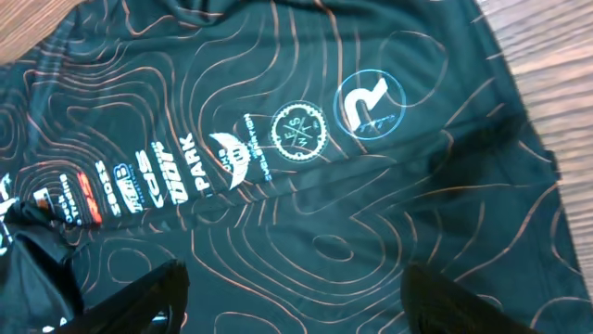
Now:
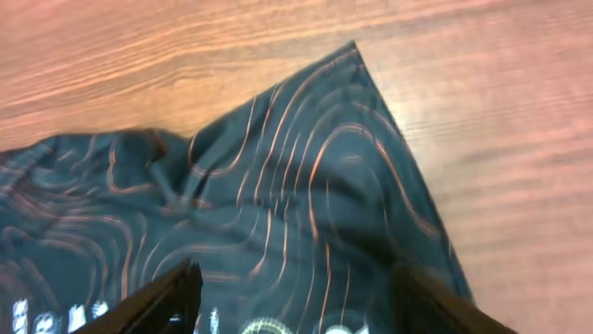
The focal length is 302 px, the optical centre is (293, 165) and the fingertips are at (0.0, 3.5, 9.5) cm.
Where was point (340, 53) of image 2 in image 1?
out of view
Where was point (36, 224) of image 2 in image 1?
[87, 96]
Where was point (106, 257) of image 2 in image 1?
[148, 103]
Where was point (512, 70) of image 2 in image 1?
out of view
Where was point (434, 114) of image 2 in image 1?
out of view
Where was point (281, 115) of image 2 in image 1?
out of view
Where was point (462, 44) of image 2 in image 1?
out of view
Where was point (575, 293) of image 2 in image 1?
out of view
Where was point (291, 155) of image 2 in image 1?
out of view
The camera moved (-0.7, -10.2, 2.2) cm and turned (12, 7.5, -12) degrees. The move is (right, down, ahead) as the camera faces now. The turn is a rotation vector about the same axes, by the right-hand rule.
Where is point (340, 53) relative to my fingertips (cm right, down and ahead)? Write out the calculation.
Same point in image 1: out of view, so can't triangulate
Estimated depth ≈ 20.1 cm
Right of the camera = (x − centre x) × depth / focal length = (340 − 293) × 20.1 / 302 = 3.1 cm
Down from the camera = (y − centre y) × depth / focal length = (53 − 165) × 20.1 / 302 = -7.5 cm
Offset = (right, down, depth) − fingertips = (3.1, -7.5, 20.1) − (0.0, 3.5, 9.5) = (3.1, -11.0, 10.6) cm
If I closed now, would that point be between the fingertips? no
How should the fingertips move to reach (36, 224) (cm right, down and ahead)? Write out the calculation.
Same point in image 1: (87, 96)
Lens distortion: small
Corrected for the turn = (87, 96) rotated by (-12, -7.5, 12) degrees = (48, 109)
Shift in y = 109 − 224 = -115 px
Pixels from centre = 109 − 165 = -56 px
Depth = (focal length × move down − pixels from centre × move ahead) / shift = (302 × (-10.2) − (-56) × 2.2) / (-115) = (-3080.4 − (-123.2)) / (-115) = -2957.2 / (-115) = 25.7 cm
Right of the camera ≈ -22.2 cm
Down from the camera ≈ 5.0 cm
Offset = (right, down, depth) − fingertips = (-22.2, 5.0, 25.7) − (0.0, 3.5, 9.5) = (-22.2, 1.5, 16.2) cm
If I closed now, would that point be between the fingertips? no
